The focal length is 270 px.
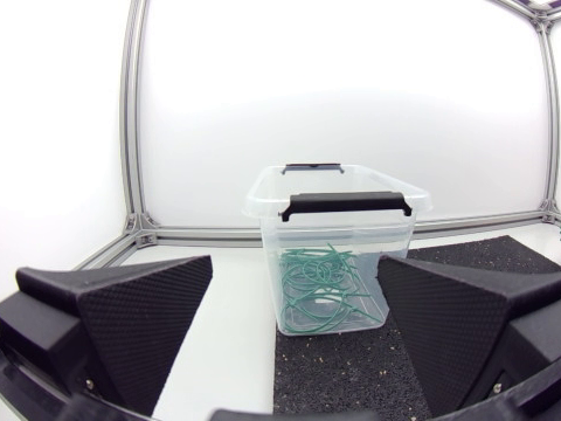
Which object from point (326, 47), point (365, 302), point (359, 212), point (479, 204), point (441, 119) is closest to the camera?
point (359, 212)

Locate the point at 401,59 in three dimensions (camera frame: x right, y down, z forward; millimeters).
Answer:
(298, -372, 530)

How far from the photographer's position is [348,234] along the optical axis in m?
0.242

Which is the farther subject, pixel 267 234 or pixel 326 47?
pixel 326 47

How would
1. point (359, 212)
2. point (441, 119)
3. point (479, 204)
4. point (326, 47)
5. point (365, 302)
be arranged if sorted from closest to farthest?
point (359, 212) → point (365, 302) → point (326, 47) → point (441, 119) → point (479, 204)

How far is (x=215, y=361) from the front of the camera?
27.1 cm

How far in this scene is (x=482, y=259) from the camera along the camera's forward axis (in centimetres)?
43.0

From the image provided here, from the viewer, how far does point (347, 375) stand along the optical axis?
232 mm

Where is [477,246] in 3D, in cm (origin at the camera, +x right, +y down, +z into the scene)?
(45.5, 9.3, 49.0)

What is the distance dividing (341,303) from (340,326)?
0.041 metres

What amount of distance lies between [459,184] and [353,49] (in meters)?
0.460

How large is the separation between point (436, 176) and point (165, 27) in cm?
81.3

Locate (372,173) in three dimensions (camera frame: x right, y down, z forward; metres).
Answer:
(0.145, -0.057, 0.399)

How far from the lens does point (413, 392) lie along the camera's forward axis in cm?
19.3

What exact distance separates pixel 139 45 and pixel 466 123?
896 mm

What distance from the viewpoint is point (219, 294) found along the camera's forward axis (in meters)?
0.419

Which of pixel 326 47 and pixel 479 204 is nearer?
pixel 326 47

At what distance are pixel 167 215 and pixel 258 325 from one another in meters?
0.427

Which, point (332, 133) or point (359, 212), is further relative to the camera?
point (332, 133)

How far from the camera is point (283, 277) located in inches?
10.52

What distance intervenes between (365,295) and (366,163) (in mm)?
403

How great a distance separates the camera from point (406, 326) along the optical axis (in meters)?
0.070

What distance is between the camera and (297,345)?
285 mm
